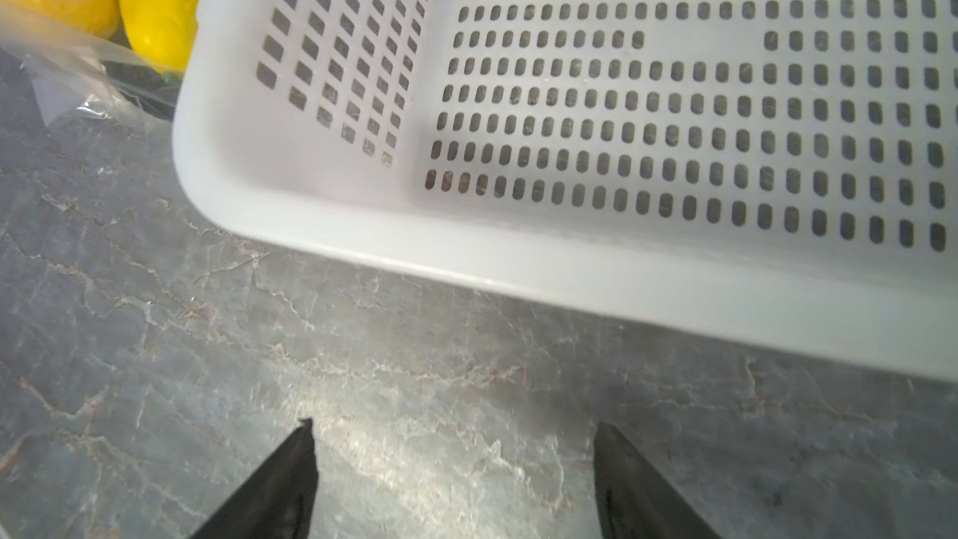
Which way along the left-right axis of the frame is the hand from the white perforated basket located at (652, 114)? Left.
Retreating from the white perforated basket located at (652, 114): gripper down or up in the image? Down.
